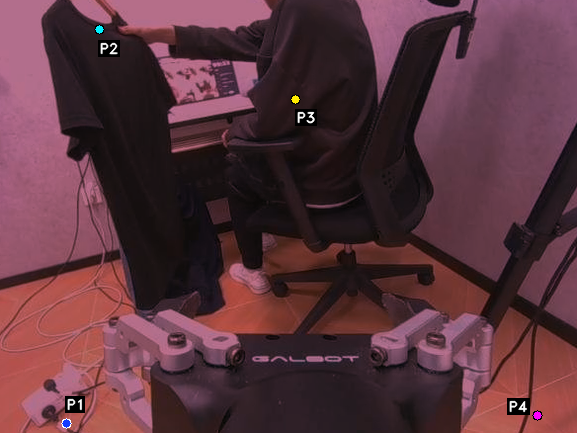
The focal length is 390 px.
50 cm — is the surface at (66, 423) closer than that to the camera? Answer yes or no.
no
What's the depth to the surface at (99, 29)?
76.4 cm
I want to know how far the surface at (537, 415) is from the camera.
101.9 cm
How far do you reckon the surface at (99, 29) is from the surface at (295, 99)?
44.4 cm
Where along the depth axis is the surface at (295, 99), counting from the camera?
92.0 cm
